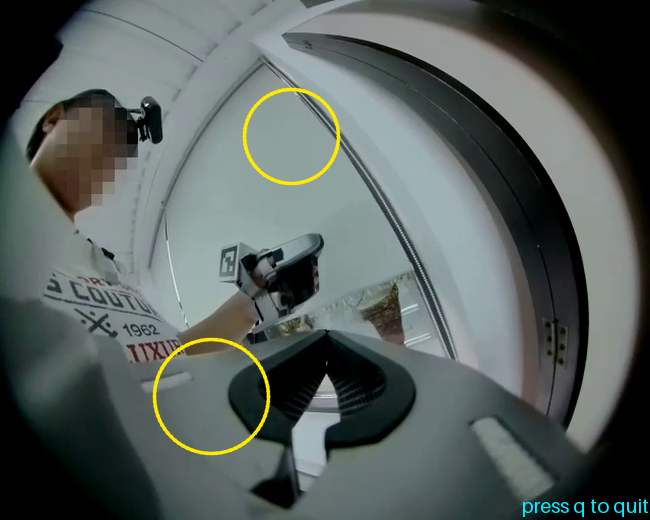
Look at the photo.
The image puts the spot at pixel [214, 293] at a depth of 736 mm.
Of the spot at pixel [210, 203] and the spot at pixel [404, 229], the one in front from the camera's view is the spot at pixel [404, 229].
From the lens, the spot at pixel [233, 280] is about 209 mm away.
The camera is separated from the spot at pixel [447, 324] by 396 mm.
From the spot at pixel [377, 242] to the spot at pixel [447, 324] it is 355 mm.
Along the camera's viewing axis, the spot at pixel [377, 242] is 418 mm out.
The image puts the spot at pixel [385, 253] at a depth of 412 mm.
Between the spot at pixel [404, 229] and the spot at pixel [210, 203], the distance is 966 mm.
